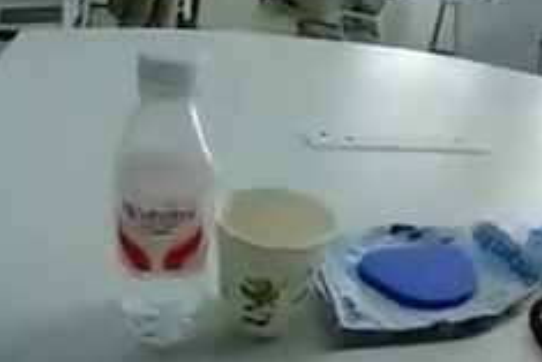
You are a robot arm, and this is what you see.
1. In the real world, how wide is the red-and-white label near x=162, y=238 in metres? A rough figure will do.
0.05 m
2. In the real world, how long is the paper cup near x=266, y=247 in metres? A rough figure will do.
0.09 m
3. Not the length, the width: how wide is the paper cup near x=266, y=247 in metres? A rough figure will do.
0.06 m
